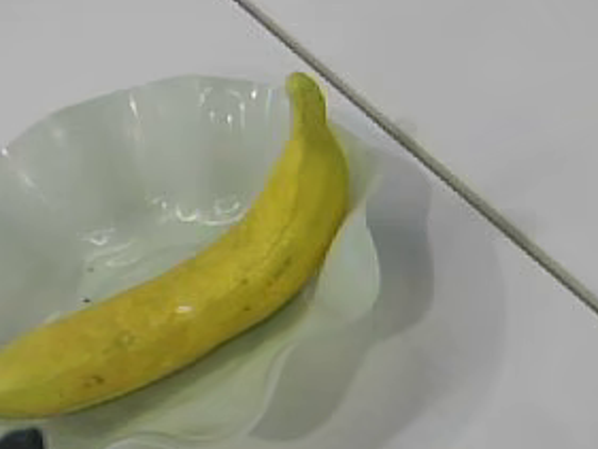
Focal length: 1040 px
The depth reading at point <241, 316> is 46.1 cm.
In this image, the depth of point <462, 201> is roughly 50.3 cm.
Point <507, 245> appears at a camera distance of 47.8 cm.
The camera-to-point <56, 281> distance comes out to 52.1 cm.
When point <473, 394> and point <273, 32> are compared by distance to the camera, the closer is point <473, 394>.
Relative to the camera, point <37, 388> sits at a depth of 43.9 cm.
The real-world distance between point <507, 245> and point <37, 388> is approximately 21.6 cm.
